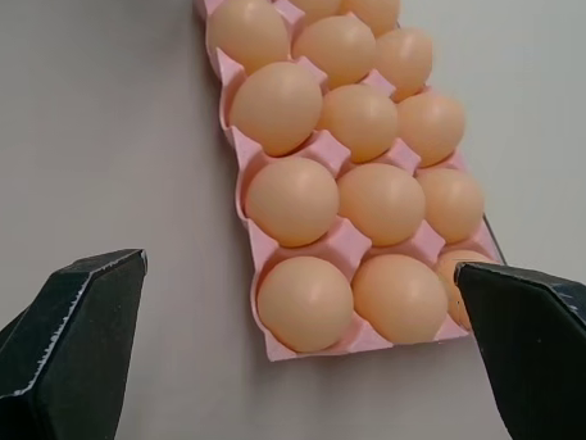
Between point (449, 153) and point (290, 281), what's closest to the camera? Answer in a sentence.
Measured from the camera, the closer of point (449, 153) and point (290, 281) is point (290, 281).
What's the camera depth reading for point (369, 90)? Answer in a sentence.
Looking through the camera, point (369, 90) is about 0.259 m away.
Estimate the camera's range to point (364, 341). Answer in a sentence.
From the lens, point (364, 341) is about 0.210 m away.
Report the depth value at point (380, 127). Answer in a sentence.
From the lens, point (380, 127) is about 0.250 m away.
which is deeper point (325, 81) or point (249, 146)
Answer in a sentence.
Of point (325, 81) and point (249, 146), the one with the larger depth is point (325, 81).
